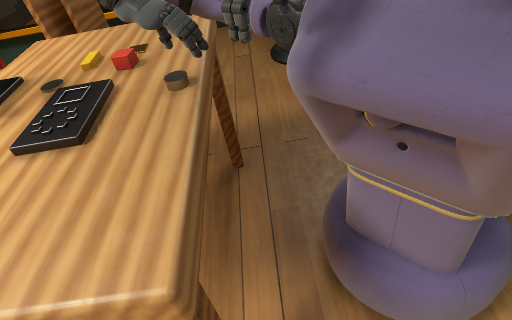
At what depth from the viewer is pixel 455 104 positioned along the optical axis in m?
0.38

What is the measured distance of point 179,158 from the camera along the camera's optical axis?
535 millimetres

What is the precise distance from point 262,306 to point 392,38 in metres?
0.93

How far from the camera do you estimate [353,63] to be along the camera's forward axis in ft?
1.50

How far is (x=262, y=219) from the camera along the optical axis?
4.380 feet

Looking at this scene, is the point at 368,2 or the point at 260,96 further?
the point at 260,96

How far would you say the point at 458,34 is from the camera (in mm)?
396

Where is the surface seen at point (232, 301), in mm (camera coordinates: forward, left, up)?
(1095, 82, -491)

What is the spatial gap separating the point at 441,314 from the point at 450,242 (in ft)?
0.80

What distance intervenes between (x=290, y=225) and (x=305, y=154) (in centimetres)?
43.7

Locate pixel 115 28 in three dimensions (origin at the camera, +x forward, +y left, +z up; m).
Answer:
(1.164, 0.518, 0.485)

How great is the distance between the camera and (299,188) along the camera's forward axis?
1431 millimetres

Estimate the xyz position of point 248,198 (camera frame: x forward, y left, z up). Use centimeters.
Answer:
(143.5, 3.4, -17.5)

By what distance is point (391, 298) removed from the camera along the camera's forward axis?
88.7 centimetres

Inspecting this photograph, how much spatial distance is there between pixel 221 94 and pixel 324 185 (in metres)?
0.60

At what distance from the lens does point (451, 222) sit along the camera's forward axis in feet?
2.38

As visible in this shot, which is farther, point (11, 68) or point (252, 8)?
point (11, 68)

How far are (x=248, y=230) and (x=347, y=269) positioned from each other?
460mm

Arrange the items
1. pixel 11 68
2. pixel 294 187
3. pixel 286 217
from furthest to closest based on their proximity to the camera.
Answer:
pixel 294 187, pixel 286 217, pixel 11 68

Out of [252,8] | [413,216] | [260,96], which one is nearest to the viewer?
[252,8]

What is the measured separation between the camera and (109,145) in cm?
59.8

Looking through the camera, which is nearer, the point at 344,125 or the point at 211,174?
the point at 344,125

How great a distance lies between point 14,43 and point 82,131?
3.47 meters
